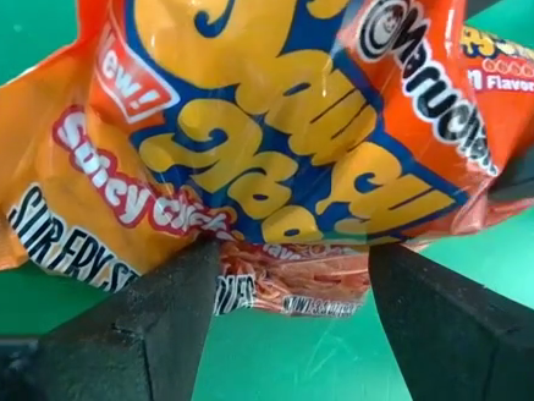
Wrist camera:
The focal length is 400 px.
### How far is it from the fingertips to the red Maruchan noodle packet at x=275, y=108?
5.2 centimeters

